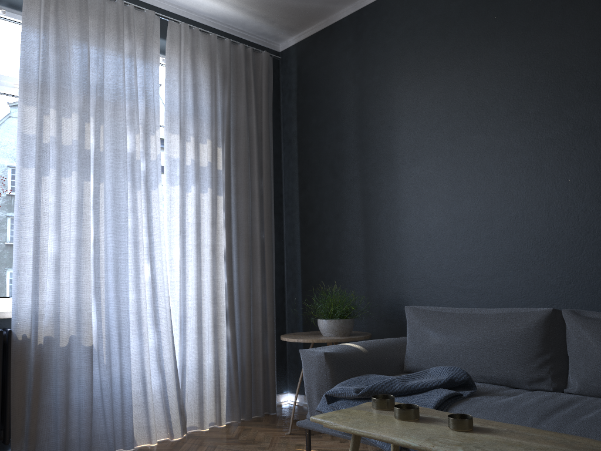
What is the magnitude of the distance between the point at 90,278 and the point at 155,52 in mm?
1563

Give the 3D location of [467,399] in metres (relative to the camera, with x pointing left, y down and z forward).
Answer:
(-0.73, 0.72, 2.27)

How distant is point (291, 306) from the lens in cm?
423

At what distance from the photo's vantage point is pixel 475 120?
3.10m

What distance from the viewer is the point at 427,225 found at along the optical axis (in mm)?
3312

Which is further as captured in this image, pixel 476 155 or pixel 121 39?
pixel 121 39

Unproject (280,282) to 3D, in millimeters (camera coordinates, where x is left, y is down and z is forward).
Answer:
(166, 396, 4263)

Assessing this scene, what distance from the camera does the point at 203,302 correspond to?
3.51m

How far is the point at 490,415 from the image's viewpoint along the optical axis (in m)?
2.07

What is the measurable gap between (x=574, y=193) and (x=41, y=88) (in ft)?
9.64

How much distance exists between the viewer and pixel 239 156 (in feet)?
12.7

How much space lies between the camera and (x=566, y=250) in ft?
8.82

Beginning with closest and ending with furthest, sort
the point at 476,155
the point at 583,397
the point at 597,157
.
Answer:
the point at 583,397, the point at 597,157, the point at 476,155

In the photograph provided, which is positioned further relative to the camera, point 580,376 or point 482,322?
point 482,322

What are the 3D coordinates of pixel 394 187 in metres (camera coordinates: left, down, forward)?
(-0.63, -0.32, 3.52)

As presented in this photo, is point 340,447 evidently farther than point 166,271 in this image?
No

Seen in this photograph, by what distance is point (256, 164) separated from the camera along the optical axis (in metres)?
3.92

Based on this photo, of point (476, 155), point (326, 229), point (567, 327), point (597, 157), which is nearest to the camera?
point (567, 327)

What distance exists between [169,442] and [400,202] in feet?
6.92

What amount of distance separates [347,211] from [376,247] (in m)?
0.39

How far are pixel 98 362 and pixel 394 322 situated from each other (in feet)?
6.09

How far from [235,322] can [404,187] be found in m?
1.50

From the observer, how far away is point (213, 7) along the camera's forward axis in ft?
12.7
